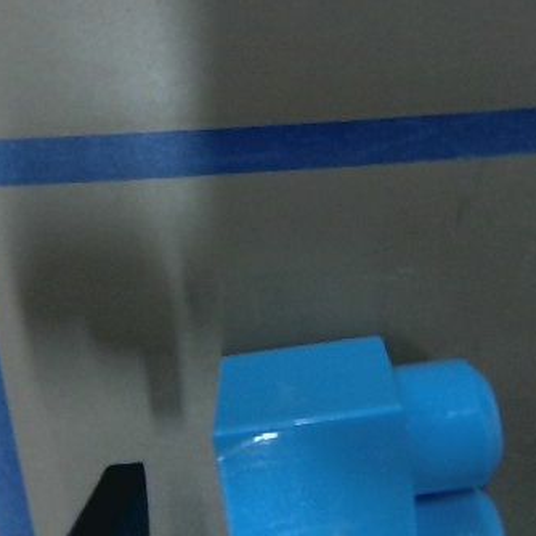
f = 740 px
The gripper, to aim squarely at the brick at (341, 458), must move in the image up.
